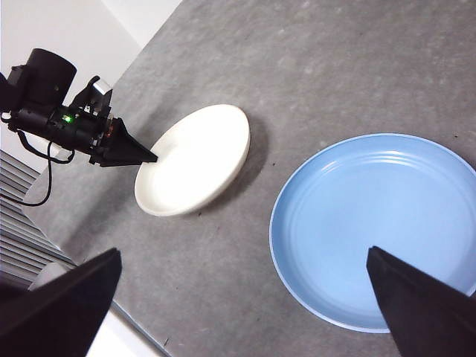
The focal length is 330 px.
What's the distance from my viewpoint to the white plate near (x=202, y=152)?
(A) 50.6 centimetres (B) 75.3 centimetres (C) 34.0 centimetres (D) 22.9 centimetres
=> A
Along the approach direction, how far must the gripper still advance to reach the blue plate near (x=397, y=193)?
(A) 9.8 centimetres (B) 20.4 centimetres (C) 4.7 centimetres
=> B
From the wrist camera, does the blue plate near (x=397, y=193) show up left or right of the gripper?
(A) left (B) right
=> B
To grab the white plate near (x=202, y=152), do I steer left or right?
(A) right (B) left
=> B
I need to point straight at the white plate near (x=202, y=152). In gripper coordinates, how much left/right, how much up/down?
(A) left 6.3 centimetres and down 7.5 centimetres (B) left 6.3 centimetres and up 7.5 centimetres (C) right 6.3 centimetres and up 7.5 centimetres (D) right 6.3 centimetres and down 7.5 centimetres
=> A
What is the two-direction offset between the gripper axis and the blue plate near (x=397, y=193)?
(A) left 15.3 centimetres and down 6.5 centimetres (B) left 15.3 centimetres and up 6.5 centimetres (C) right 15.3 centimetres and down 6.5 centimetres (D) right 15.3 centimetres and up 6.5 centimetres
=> C
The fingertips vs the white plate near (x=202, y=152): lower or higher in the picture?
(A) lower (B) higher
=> A
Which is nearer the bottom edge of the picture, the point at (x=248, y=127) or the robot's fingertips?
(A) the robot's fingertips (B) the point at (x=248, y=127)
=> A
